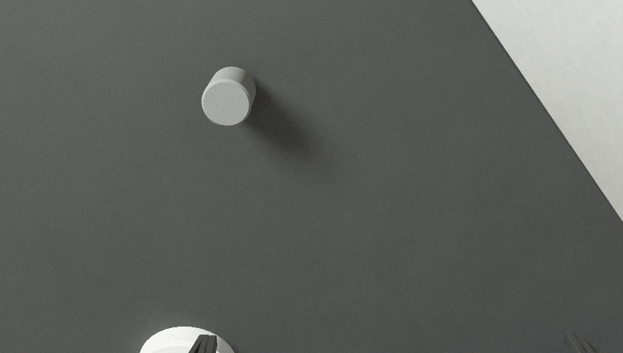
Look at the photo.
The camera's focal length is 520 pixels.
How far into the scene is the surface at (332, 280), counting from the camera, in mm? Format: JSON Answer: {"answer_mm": 436}
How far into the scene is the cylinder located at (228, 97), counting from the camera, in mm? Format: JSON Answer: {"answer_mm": 331}
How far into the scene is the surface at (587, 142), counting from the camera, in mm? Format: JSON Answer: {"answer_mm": 1317}
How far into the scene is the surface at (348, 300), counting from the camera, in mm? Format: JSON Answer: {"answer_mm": 445}
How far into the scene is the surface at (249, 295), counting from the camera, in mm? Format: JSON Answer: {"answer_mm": 442}
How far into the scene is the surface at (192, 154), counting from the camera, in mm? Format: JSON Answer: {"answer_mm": 386}
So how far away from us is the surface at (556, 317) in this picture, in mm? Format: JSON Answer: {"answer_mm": 456}
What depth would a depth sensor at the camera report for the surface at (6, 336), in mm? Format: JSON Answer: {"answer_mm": 457}
